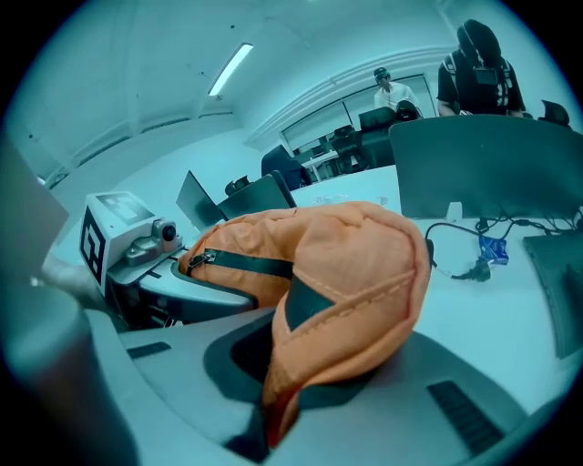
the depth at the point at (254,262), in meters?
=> 0.124 m
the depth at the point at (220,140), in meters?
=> 2.733 m
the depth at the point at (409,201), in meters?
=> 0.283 m
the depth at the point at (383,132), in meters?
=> 0.886 m
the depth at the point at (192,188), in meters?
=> 0.578 m
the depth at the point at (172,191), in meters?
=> 2.047 m
